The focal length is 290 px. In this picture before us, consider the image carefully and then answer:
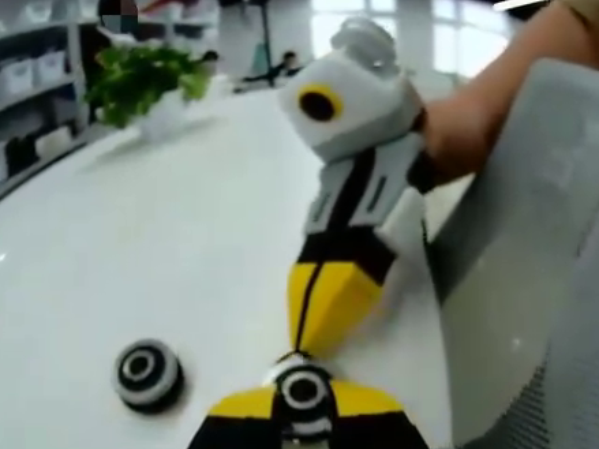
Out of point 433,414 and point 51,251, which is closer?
point 433,414

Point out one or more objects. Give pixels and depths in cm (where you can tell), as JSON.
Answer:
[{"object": "black rubber ring", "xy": [148, 375]}, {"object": "small metal wheel", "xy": [303, 389], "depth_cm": 11.9}]

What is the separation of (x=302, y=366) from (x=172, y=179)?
0.378m

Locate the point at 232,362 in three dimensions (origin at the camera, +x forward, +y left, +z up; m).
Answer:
(0.151, 0.039, -0.079)

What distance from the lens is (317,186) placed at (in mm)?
346

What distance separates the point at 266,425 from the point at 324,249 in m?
0.101

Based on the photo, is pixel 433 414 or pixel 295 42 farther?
pixel 295 42

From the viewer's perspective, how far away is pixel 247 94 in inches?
56.73

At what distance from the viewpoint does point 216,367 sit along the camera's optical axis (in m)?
0.148

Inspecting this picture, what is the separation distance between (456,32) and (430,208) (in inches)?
214.29

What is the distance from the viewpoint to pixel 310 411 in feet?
0.355

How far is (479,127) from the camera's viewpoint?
0.191 metres

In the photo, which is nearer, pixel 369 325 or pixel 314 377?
pixel 314 377

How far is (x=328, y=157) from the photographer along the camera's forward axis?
190 millimetres

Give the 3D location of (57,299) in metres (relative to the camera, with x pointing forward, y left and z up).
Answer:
(0.198, 0.230, -0.064)

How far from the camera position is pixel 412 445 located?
56 millimetres

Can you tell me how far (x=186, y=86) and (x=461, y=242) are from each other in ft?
2.396

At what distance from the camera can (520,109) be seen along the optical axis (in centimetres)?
15.8
